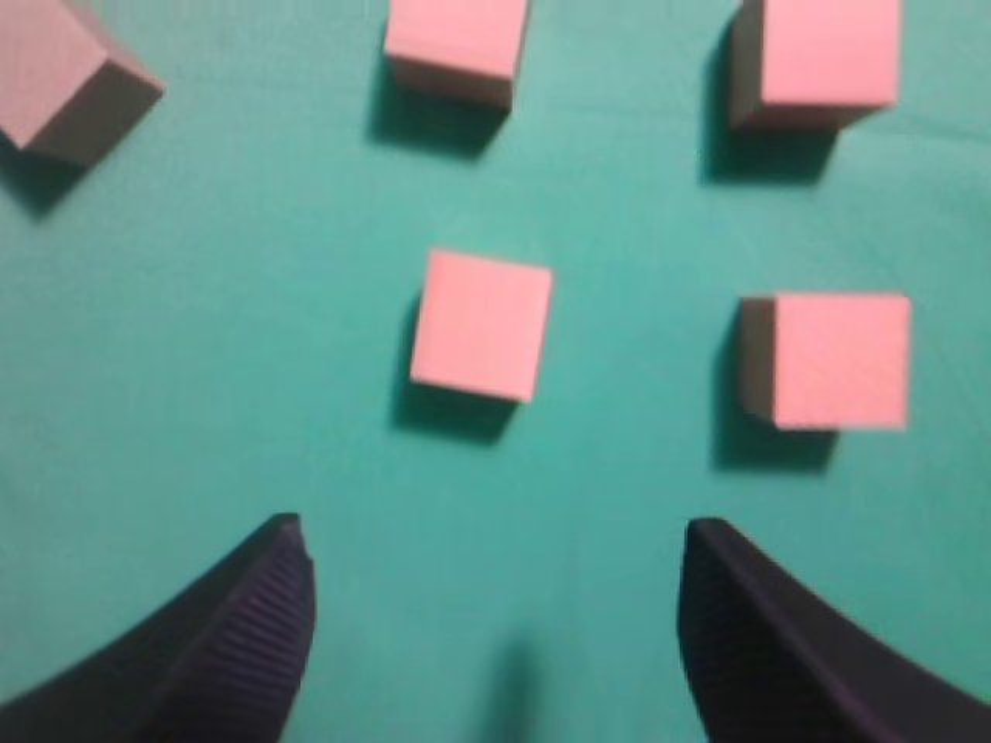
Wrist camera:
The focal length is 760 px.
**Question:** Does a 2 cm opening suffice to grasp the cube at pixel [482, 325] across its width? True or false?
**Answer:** False

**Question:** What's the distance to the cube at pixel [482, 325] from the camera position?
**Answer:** 18.4 cm

